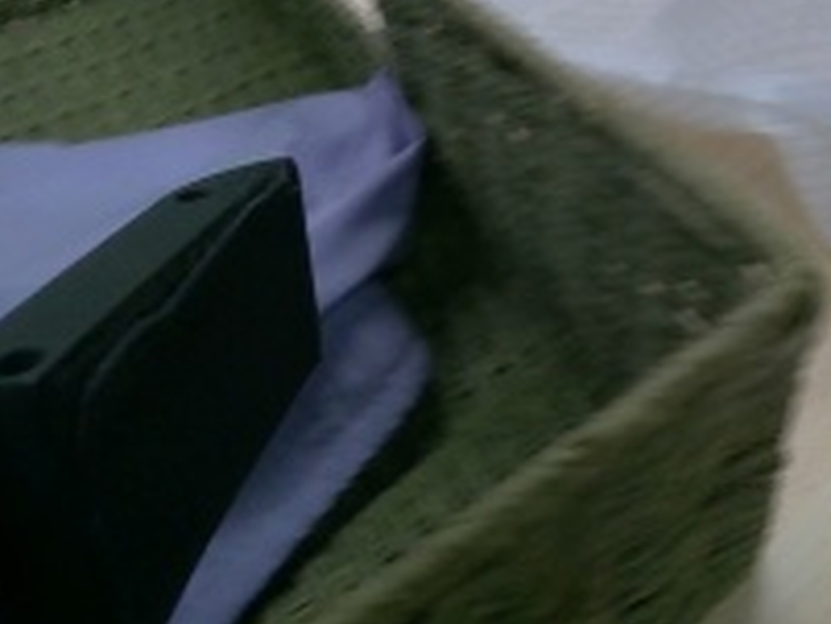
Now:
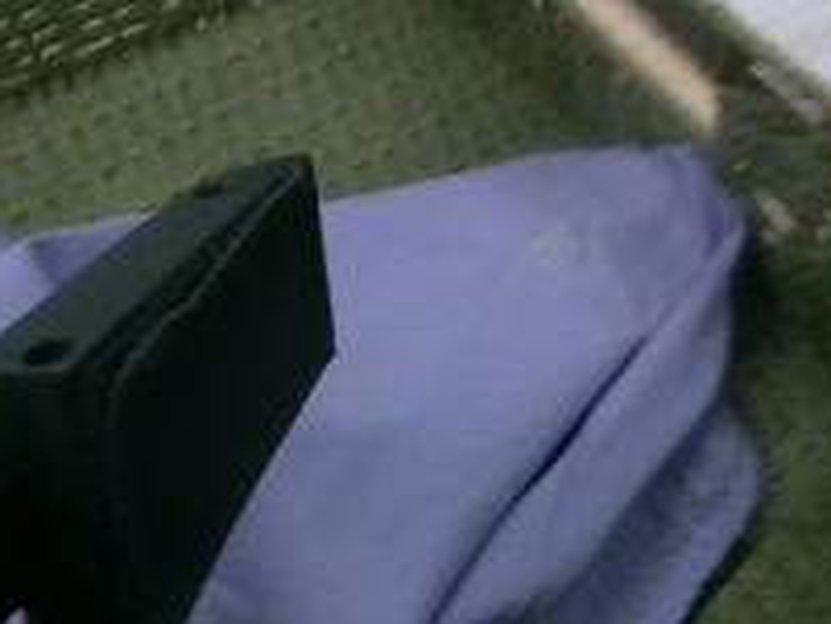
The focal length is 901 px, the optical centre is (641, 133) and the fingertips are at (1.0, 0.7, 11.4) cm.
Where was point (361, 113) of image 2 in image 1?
[145, 94]
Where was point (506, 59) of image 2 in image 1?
[295, 48]
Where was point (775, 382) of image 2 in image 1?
[482, 311]
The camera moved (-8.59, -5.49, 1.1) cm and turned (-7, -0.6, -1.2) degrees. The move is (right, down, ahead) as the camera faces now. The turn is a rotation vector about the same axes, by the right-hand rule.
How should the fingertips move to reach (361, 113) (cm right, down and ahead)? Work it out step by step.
In image 1: (145, 94)
Lens distortion: small
With the camera's turn undone = (145, 94) rotated by (7, 0.6, 1.2) degrees = (153, -27)
Disparity in x = 153 - 361 = -208 px
Pixels from centre = 153 - 641 = -488 px
Depth = (focal length · move right - pixels from centre · move ahead) / disparity = (901 · (-8.59) - (-488) · 1.1) / (-208) = (-7739.59 - (-536.8)) / (-208) = -7202.79 / (-208) = 34.6 cm
Right of the camera = (x - centre x) · depth / focal length = (361 - 641) · 34.6 / 901 = -10.8 cm
Down from the camera = (y - centre y) · depth / focal length = (113 - 133) · 34.6 / 901 = -0.8 cm
From the fingertips = (right, down, depth) - fingertips = (-10.8, -0.8, 34.6) - (1.0, 0.7, 11.4) = (-11.8, -1.5, 23.2) cm
Between the fingers? no
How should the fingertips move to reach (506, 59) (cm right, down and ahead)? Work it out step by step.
In image 1: (295, 48)
Lens distortion: small
With the camera's turn undone = (295, 48) rotated by (7, 0.6, 1.2) degrees = (302, -72)
Disparity in x = 302 - 506 = -204 px
Pixels from centre = 302 - 641 = -339 px
Depth = (focal length · move right - pixels from centre · move ahead) / disparity = (901 · (-8.59) - (-339) · 1.1) / (-204) = (-7739.59 - (-372.9)) / (-204) = -7366.69 / (-204) = 36.1 cm
Right of the camera = (x - centre x) · depth / focal length = (506 - 641) · 36.1 / 901 = -5.4 cm
Down from the camera = (y - centre y) · depth / focal length = (59 - 133) · 36.1 / 901 = -3.0 cm
From the fingertips = (right, down, depth) - fingertips = (-5.4, -3.0, 36.1) - (1.0, 0.7, 11.4) = (-6.4, -3.7, 24.7) cm
Between the fingers? no
